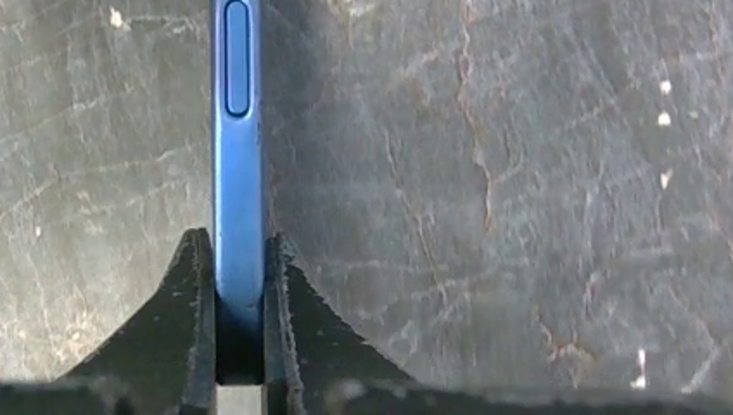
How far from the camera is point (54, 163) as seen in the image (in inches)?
7.19

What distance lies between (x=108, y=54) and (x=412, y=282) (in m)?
0.094

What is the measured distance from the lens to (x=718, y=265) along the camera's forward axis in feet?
0.602

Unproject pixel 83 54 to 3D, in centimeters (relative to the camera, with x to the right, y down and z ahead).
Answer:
(-7.2, -3.9, 18.0)

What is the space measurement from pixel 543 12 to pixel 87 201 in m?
0.120

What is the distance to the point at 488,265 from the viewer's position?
184mm

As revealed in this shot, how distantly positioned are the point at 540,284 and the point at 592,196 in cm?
2.4

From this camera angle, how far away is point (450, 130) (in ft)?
0.596

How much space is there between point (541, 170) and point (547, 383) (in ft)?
0.164

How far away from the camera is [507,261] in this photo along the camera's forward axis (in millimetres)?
184

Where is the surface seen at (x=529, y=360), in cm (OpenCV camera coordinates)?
(3.7, 3.6, 18.6)

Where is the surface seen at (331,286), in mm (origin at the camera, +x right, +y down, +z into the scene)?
(-9, 19, 185)

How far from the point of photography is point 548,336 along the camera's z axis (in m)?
0.185

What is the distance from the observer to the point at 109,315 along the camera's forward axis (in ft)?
0.609

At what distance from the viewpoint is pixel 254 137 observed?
109 mm

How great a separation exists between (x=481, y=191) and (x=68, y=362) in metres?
0.113

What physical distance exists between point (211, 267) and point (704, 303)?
12.0 centimetres

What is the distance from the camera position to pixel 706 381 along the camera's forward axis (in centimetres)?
18.6
